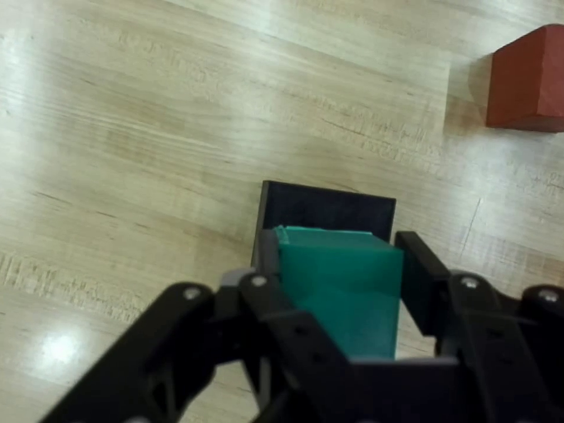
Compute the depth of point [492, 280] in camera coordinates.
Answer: 30.2 cm.
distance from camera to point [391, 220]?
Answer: 22.4 cm, roughly.
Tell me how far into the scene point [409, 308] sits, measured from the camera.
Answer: Close to 15.5 cm.
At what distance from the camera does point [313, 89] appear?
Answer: Point [313, 89] sits about 28.7 cm away.
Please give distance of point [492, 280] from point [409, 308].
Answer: Close to 17.8 cm.
